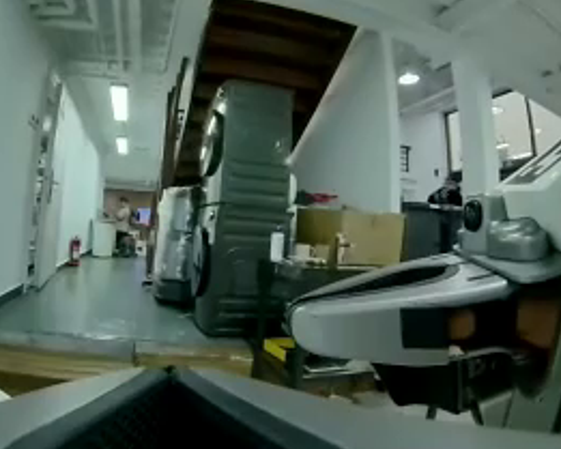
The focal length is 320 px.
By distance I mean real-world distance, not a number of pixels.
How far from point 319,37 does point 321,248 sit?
5.922ft

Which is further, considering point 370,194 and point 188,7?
point 370,194

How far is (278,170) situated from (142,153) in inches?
80.69

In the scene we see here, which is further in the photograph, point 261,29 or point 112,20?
point 261,29

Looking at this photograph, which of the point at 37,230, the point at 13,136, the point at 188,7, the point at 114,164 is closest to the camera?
the point at 13,136

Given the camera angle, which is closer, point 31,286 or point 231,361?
point 231,361

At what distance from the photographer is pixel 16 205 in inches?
70.09

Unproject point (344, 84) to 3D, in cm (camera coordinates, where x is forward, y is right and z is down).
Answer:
(314.8, 67.4, -133.4)

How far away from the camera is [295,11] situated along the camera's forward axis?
8.006ft

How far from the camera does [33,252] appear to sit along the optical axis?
2.237m

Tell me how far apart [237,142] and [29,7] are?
1776 millimetres

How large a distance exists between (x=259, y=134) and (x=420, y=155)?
2.741m

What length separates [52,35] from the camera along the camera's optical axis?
1.852m

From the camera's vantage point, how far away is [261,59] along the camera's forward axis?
2.761 metres

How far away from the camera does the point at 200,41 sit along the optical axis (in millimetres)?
2415

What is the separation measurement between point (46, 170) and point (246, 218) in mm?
1848

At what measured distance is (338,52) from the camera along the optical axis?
2771mm

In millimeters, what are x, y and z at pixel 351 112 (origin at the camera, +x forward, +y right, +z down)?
(3063, 689, -1021)

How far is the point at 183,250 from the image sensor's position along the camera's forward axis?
2.745 metres

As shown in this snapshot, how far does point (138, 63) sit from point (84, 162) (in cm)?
138.6

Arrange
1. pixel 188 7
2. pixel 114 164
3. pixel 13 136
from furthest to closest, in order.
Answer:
pixel 114 164 → pixel 188 7 → pixel 13 136

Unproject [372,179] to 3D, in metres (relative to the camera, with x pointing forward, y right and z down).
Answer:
(2.812, 0.774, -0.366)

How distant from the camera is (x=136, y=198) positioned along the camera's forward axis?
133.50 inches
